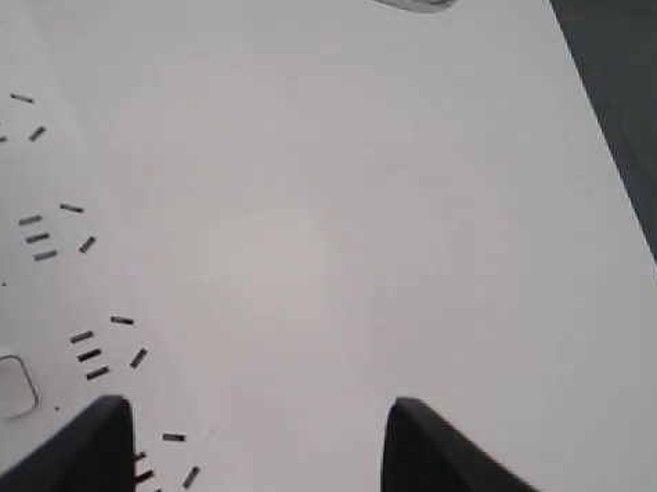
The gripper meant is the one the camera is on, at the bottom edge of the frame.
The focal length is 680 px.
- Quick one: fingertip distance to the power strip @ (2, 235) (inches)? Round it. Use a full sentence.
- The separation between the fingertips and the power strip @ (2, 235) measures 5 in.
